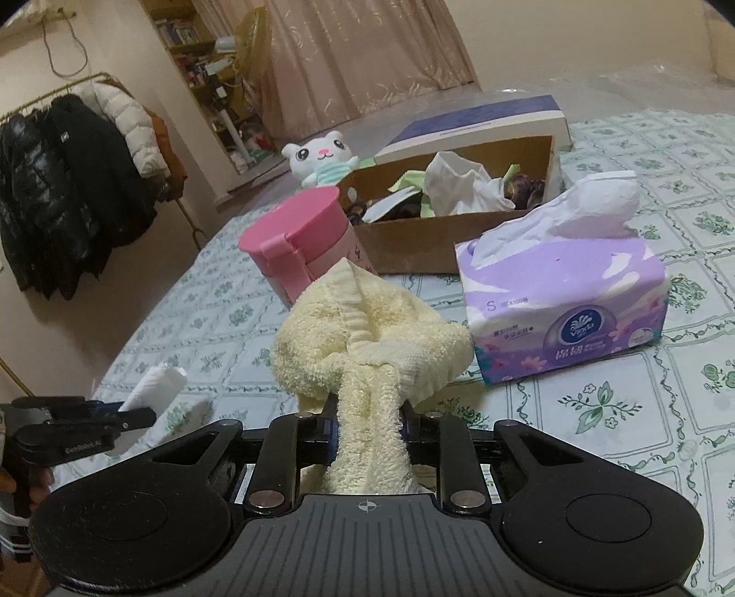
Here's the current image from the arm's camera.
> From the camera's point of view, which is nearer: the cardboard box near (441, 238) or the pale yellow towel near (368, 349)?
The pale yellow towel.
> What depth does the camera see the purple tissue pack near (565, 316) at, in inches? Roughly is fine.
About 7 inches.
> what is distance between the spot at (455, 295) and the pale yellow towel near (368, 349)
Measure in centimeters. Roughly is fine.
About 20 centimeters.
